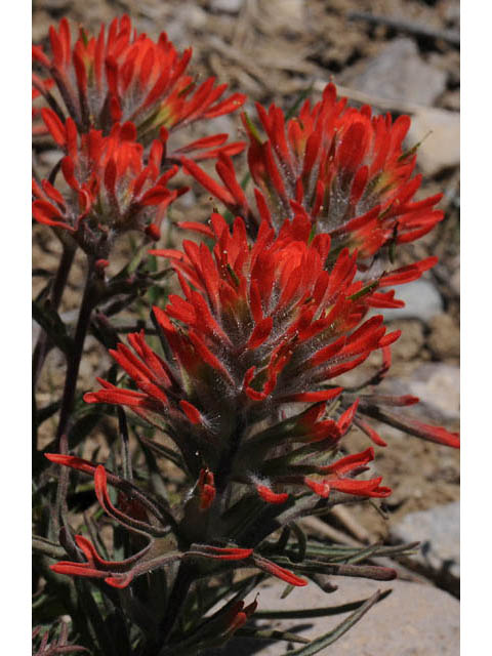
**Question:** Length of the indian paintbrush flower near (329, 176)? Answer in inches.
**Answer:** about 2.2 inches

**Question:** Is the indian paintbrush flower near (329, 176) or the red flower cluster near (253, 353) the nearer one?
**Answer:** the red flower cluster

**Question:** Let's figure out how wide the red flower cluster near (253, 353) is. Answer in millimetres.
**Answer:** about 56 millimetres

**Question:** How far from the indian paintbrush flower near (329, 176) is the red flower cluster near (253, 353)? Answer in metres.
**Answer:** about 0.056 metres

